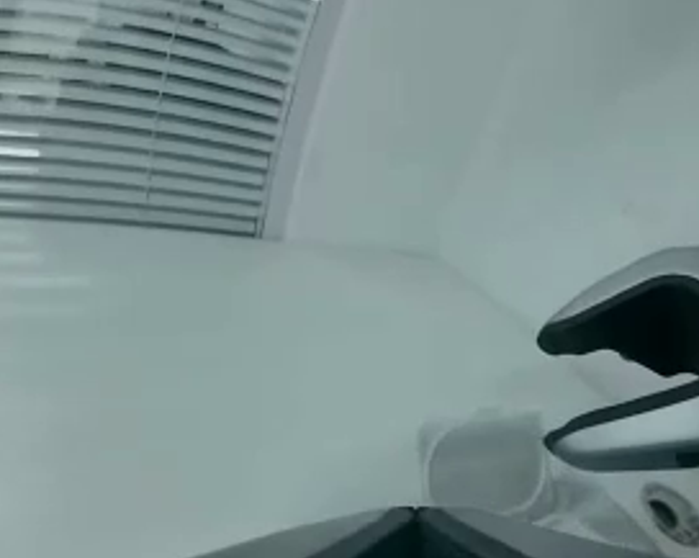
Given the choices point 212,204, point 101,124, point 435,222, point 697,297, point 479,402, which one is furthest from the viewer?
point 435,222

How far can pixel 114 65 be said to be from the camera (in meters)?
0.44

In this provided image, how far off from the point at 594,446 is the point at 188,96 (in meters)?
0.57

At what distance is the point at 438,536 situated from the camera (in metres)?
0.08

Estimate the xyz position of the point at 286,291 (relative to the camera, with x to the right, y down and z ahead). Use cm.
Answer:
(-7.1, 1.4, 44.2)

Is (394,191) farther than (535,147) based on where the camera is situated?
Yes

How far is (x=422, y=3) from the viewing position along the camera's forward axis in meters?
0.53

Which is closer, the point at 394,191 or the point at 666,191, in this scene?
the point at 666,191

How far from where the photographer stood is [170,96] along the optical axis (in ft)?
1.60

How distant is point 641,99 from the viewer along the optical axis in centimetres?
39.7

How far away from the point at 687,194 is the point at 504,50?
0.42 metres

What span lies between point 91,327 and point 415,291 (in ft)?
1.27

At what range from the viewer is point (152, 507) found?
0.17 meters

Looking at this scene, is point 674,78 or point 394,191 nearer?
point 674,78

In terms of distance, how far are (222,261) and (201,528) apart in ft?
1.15

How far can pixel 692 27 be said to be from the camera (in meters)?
0.32

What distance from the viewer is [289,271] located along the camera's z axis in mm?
501

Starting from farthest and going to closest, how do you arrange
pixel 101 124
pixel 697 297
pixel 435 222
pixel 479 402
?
pixel 435 222
pixel 101 124
pixel 479 402
pixel 697 297

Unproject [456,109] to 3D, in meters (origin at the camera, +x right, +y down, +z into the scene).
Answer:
(0.175, -0.299, 0.633)

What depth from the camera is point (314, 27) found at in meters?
0.50

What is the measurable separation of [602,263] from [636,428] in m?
0.40

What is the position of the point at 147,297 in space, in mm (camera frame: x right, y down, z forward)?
(-192, 14, 361)

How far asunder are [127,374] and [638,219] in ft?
1.83
